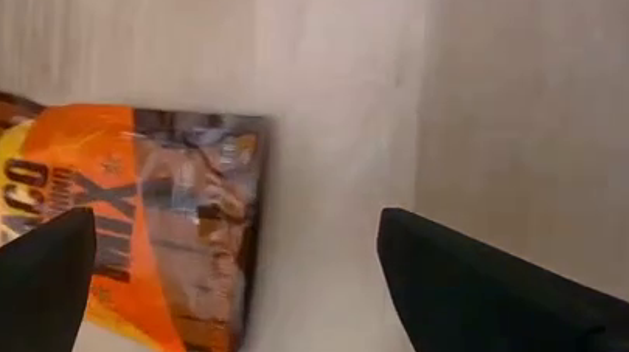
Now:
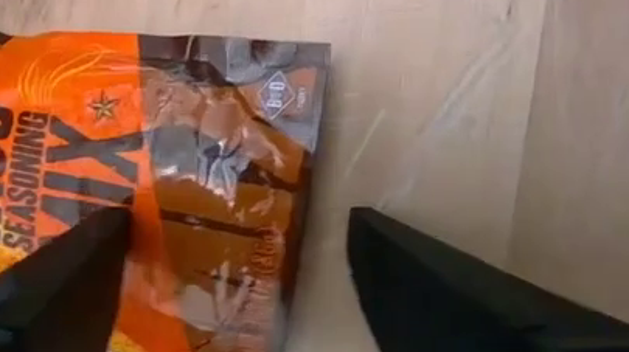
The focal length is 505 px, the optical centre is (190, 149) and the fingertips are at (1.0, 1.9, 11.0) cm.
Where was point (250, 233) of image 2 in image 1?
[212, 254]
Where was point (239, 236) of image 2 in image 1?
[205, 256]
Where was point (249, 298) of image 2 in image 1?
[215, 300]
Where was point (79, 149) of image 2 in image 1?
[95, 195]
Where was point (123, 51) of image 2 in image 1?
[122, 122]
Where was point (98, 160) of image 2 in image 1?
[108, 203]
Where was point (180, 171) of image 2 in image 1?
[163, 210]
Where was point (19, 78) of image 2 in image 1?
[51, 142]
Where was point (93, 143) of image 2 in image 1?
[104, 191]
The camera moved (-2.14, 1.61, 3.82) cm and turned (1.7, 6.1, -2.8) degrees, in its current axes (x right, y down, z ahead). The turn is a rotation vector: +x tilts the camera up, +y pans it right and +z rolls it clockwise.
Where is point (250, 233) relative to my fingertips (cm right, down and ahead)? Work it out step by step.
Same point in image 1: (212, 254)
Lens distortion: small
Without the rotation = (212, 254) rotated by (-1.7, -6.1, 2.8) degrees = (153, 270)
Shift in x = 153 - 250 = -97 px
Pixels from centre = 153 - 190 = -37 px
Depth = (focal length × move right - pixels from centre × move ahead) / shift = (505 × (-2.14) - (-37) × 3.82) / (-97) = (-1080.7 - (-141.34)) / (-97) = -939.36 / (-97) = 9.7 cm
Right of the camera = (x - centre x) × depth / focal length = (250 - 190) × 9.7 / 505 = 1.2 cm
Down from the camera = (y - centre y) × depth / focal length = (233 - 149) × 9.7 / 505 = 1.6 cm
From the fingertips = (right, down, depth) - fingertips = (1.2, 1.6, 9.7) - (1.0, 1.9, 11.0) = (0.2, -0.3, -1.3) cm
If I closed now, would that point be between the fingertips? yes
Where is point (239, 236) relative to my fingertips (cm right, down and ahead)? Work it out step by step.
Same point in image 1: (205, 256)
Lens distortion: small
Without the rotation = (205, 256) rotated by (-1.7, -6.1, 2.8) degrees = (145, 271)
Shift in x = 145 - 239 = -94 px
Pixels from centre = 145 - 190 = -45 px
Depth = (focal length × move right - pixels from centre × move ahead) / shift = (505 × (-2.14) - (-45) × 3.82) / (-94) = (-1080.7 - (-171.9)) / (-94) = -908.8 / (-94) = 9.7 cm
Right of the camera = (x - centre x) × depth / focal length = (239 - 190) × 9.7 / 505 = 0.9 cm
Down from the camera = (y - centre y) × depth / focal length = (236 - 149) × 9.7 / 505 = 1.7 cm
From the fingertips = (right, down, depth) - fingertips = (0.9, 1.7, 9.7) - (1.0, 1.9, 11.0) = (-0.1, -0.2, -1.3) cm
If I closed now, would that point be between the fingertips? yes
